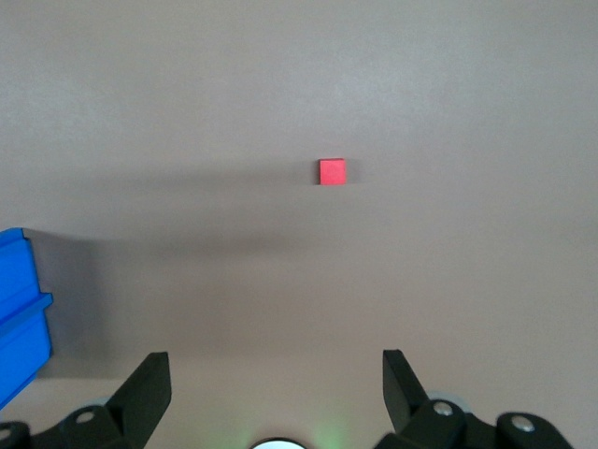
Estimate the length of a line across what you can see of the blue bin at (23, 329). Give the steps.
Real size ≈ 23.6 cm
Edges: (26, 238), (26, 385)
Apparent size = 385 − 238 = 147 px
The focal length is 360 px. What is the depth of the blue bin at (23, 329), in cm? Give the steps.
Depth = focal length × real size / apparent size = 360 × 23.6 / 147 = 57.8 cm
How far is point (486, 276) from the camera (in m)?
0.586
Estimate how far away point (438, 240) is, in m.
0.572
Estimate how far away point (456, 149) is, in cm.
53.4
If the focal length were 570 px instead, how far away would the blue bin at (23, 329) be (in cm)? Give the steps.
Depth = focal length × real size / apparent size = 570 × 23.6 / 147 = 91.5 cm
